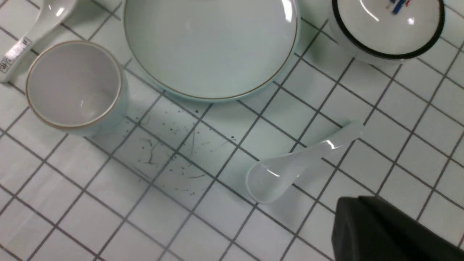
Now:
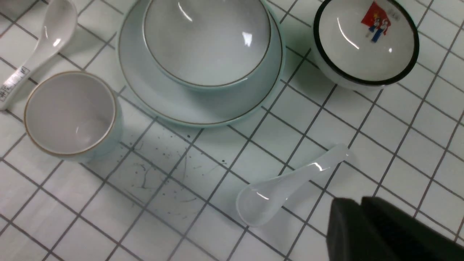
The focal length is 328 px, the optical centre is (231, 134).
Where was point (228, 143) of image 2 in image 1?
[238, 118]
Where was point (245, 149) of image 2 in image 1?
[255, 125]
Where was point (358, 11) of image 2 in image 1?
out of view
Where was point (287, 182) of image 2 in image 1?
[299, 160]
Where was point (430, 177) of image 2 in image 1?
[448, 155]
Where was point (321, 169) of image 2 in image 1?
[333, 147]
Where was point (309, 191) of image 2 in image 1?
[320, 169]
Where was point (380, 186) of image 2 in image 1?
[395, 164]
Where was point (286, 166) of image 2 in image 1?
[298, 143]
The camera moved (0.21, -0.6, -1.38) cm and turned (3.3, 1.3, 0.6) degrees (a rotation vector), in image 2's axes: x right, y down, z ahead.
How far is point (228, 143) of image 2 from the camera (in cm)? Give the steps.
Match in image 1: (238, 118)
Lens distortion: small
With the camera's turn undone = (238, 118) rotated by (-3.3, -1.3, -0.6) degrees = (230, 137)
Shift in y = 137 - 143 = -6 px, too small to triangulate
Depth by eye ~ 36.8 cm
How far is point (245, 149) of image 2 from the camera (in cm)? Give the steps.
Match in image 1: (255, 125)
Lens distortion: small
With the camera's turn undone = (255, 125) rotated by (-3.3, -1.3, -0.6) degrees = (248, 144)
Shift in y = 144 - 149 = -5 px, too small to triangulate
Depth by eye ~ 36.9 cm
